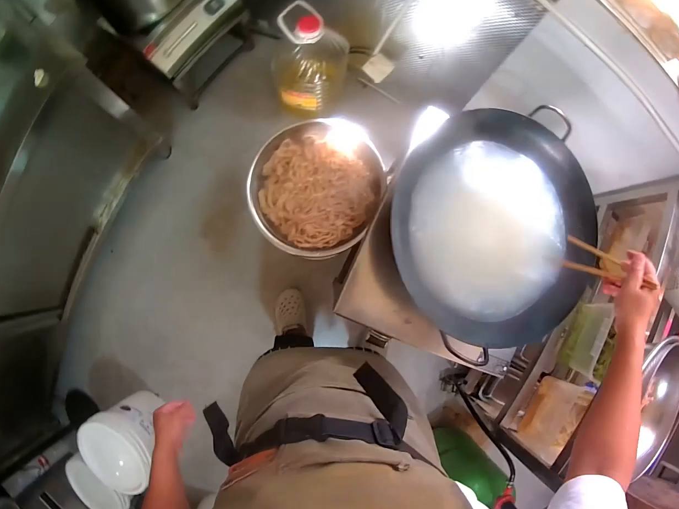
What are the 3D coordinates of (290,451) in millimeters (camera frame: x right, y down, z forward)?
(-54, 184, 281)

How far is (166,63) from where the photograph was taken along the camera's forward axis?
916mm

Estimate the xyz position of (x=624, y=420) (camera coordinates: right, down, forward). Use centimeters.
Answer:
(35.5, 22.5, 28.2)

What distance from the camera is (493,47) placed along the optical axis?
72.5 cm

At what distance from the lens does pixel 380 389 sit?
1.273 ft

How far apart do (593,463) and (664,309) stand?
2.051 feet

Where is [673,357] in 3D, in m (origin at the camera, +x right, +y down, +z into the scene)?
(0.779, 0.260, 0.480)

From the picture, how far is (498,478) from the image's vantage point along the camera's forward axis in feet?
2.794

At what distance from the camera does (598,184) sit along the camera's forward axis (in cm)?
87.0

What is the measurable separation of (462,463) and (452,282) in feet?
2.572

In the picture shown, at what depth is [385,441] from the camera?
12.51 inches

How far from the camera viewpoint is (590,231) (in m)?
0.528

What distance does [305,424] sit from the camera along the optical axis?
1.107 feet

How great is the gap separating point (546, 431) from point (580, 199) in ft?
2.279

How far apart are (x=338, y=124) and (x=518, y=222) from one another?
533 millimetres

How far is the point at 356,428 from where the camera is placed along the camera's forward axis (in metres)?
0.331
